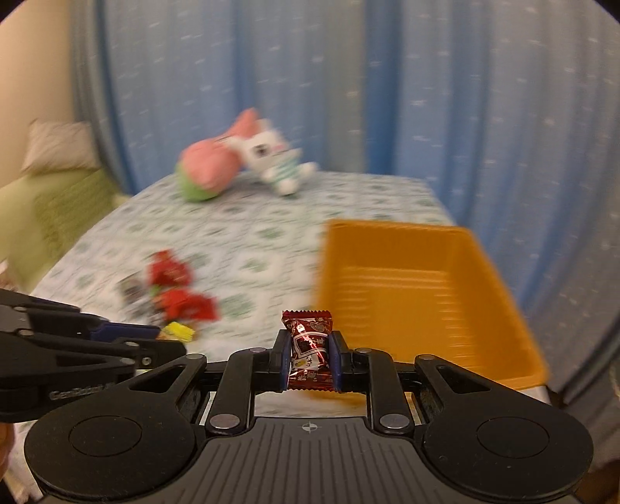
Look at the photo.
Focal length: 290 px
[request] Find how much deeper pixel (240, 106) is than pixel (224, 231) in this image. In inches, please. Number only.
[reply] 15.4
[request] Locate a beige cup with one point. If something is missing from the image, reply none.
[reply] none
